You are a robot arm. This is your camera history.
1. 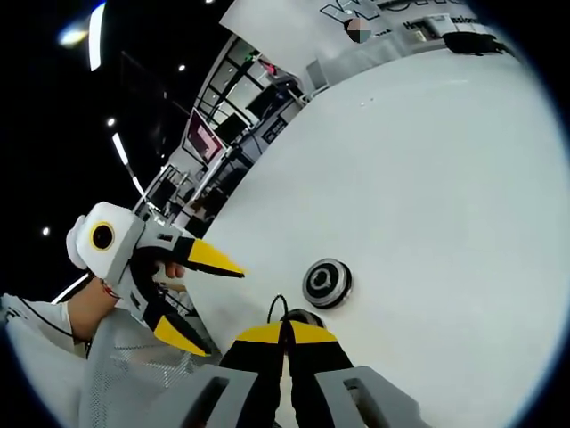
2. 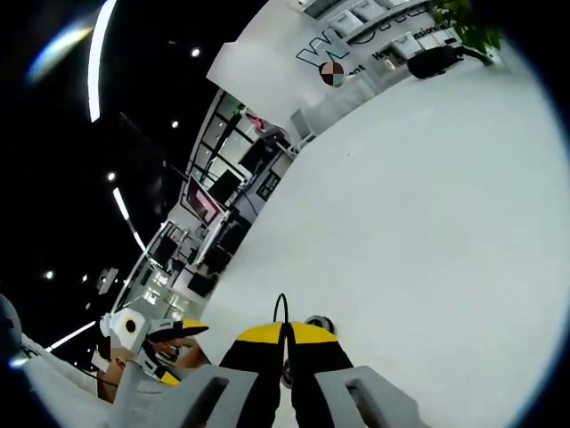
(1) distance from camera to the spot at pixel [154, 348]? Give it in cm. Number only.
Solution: 24.7
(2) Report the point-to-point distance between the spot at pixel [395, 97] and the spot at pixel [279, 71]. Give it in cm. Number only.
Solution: 172.5
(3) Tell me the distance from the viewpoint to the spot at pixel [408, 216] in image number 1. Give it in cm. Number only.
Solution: 14.7
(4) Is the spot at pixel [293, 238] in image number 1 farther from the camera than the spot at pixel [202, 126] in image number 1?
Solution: no
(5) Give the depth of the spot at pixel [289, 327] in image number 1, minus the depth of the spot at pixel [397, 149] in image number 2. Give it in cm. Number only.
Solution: -21.3
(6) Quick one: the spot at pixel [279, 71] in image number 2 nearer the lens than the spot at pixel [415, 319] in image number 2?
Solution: no
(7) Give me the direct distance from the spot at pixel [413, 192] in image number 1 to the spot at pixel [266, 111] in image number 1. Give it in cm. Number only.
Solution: 241.1
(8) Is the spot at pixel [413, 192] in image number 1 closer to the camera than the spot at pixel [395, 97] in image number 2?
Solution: yes
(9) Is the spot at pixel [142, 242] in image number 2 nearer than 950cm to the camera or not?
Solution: yes
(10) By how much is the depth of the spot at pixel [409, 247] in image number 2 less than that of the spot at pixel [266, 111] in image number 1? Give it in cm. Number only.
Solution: 187.5
